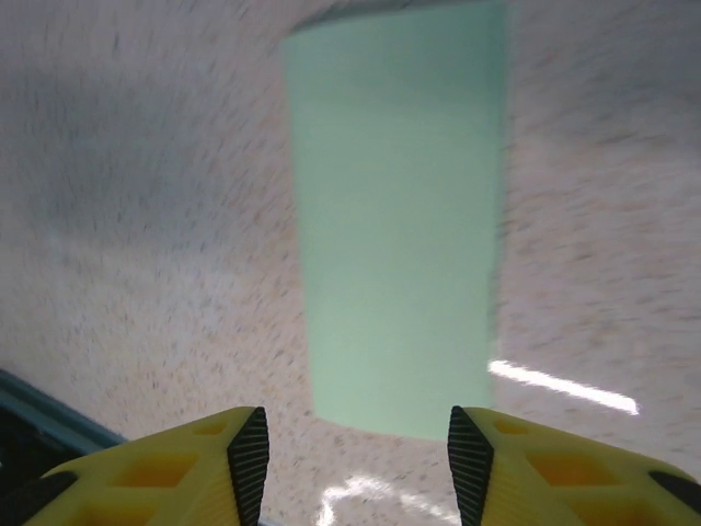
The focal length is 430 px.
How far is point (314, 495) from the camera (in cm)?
26.9
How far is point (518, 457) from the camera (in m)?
0.066
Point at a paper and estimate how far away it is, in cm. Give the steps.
Location: (401, 208)
Edges: (298, 220), (500, 220)
Apparent span = 500 − 298 = 202 px
Actual span ≈ 9.7 cm
Distance = focal length × actual span / apparent span = 430 × 9.7 / 202 = 20.6 cm
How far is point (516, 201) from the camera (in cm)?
16.9
